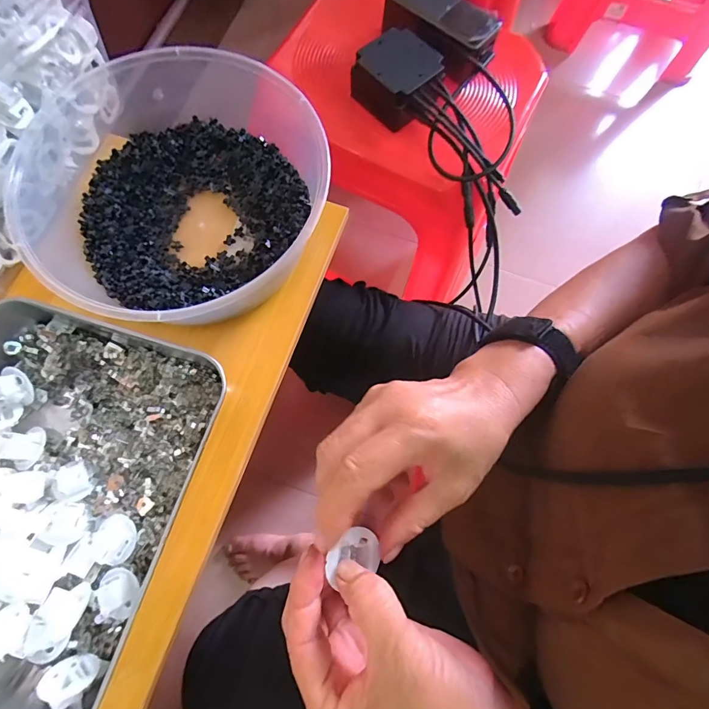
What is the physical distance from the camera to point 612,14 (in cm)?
101.2

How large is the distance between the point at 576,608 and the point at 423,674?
0.080m

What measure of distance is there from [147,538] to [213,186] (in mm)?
309

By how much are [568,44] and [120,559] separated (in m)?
1.519

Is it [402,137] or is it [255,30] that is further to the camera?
[255,30]

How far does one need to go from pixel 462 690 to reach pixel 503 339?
19.0cm

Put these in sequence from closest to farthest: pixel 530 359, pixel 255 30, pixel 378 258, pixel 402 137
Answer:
pixel 530 359 < pixel 402 137 < pixel 378 258 < pixel 255 30

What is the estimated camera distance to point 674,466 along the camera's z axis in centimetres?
17.8

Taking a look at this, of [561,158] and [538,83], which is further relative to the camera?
[561,158]

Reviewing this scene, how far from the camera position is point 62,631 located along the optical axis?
0.867ft

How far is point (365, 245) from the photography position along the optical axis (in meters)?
0.969

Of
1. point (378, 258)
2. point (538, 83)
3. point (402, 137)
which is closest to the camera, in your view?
point (402, 137)

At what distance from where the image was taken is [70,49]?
0.325 m

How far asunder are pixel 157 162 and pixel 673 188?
1.692 meters

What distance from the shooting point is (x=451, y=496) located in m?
0.223

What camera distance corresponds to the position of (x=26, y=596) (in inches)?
10.39

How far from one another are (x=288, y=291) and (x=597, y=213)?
149.8 cm

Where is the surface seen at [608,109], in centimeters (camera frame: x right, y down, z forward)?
(69.8, -67.6, 112.9)

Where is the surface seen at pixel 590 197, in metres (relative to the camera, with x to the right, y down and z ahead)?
(0.808, -0.542, 1.412)

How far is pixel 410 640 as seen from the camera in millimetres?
184

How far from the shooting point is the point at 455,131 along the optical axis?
426mm

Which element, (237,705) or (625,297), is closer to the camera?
(625,297)

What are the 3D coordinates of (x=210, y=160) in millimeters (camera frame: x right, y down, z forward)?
(-140, -187, 378)
